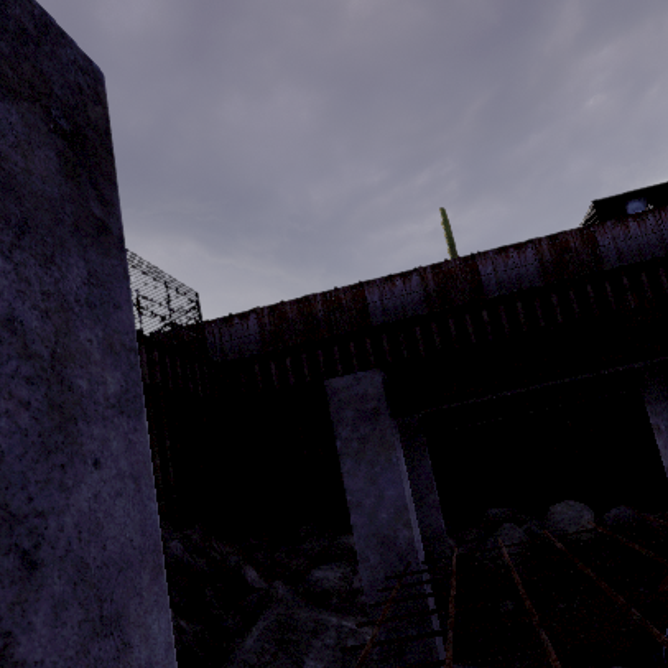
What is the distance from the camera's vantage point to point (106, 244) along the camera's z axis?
1.19 meters

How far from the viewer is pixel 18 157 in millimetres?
1002

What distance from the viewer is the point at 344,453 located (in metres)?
5.42

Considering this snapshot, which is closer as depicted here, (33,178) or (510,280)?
(33,178)

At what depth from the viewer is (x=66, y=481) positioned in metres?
0.89

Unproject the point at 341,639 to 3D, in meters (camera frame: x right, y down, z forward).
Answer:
(0.14, 4.91, 8.13)

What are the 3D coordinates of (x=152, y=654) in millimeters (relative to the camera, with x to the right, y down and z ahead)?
(-330, 591, 962)

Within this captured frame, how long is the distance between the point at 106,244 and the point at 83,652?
0.78 metres

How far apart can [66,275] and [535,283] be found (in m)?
17.9

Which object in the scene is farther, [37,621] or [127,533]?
[127,533]

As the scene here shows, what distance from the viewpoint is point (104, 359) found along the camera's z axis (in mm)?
1073

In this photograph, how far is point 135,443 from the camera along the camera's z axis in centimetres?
109

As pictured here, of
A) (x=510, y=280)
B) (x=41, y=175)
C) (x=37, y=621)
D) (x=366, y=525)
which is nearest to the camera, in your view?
(x=37, y=621)

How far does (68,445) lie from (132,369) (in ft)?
0.87

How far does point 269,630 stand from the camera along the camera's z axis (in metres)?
7.97

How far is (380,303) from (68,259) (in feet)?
57.5

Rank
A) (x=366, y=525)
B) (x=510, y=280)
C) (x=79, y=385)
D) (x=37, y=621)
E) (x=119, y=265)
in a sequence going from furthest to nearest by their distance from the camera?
(x=510, y=280) → (x=366, y=525) → (x=119, y=265) → (x=79, y=385) → (x=37, y=621)

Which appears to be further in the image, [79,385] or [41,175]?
[41,175]

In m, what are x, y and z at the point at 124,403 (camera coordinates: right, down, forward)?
(-0.41, 0.15, 1.09)

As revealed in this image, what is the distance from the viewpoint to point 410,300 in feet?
59.6

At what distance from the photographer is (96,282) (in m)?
1.12

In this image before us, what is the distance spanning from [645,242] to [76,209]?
755 inches

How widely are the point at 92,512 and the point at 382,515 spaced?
15.2 ft
